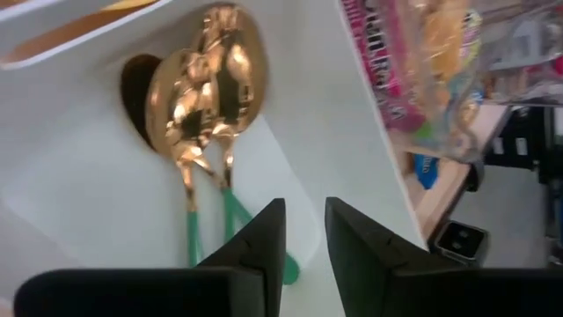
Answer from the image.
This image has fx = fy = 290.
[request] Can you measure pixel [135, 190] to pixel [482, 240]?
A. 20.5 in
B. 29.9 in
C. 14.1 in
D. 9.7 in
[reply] C
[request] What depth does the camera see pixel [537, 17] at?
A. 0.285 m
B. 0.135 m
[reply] A
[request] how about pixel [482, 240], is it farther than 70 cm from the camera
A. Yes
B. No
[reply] B
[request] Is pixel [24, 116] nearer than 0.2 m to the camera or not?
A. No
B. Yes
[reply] B
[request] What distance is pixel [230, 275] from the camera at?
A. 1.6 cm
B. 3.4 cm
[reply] B
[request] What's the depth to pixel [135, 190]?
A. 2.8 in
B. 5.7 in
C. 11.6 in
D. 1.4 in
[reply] B
